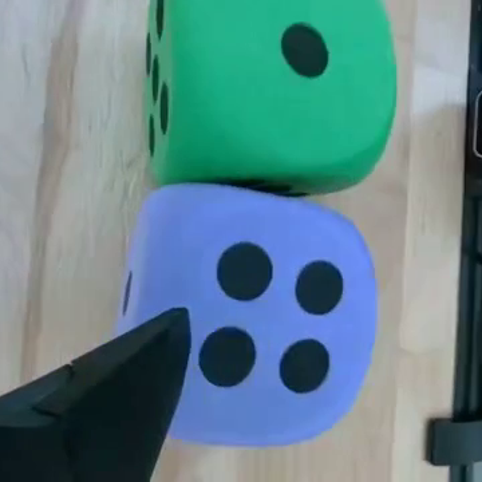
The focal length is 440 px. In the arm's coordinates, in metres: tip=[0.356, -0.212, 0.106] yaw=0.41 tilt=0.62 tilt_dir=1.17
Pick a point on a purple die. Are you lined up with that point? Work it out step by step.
Purple die: pixel (252, 256)
Where the gripper would land if it went straight down: (299, 315)
Offset right in the image ≈ -0.013 m
Offset up in the image ≈ 0.017 m
Image right, in the arm's axes = (cos(yaw), sin(yaw)) = (cos(0.41), sin(0.41)) = (0.917, 0.399)
Image up, in the arm's axes = (-sin(yaw), cos(yaw)) = (-0.399, 0.917)
Move = offset right * image right + offset up * image up = -0.013 * (0.917, 0.399) + 0.017 * (-0.399, 0.917) = (-0.019, 0.010) m
Target = tip + move = (0.356, -0.212) + (-0.019, 0.010) = (0.337, -0.202) m
Length of the move = sqrt((-0.019)^2 + 0.010^2) = 0.021 m
Lined up (within 0.02 m)? 0.021 >= 0.02, so no
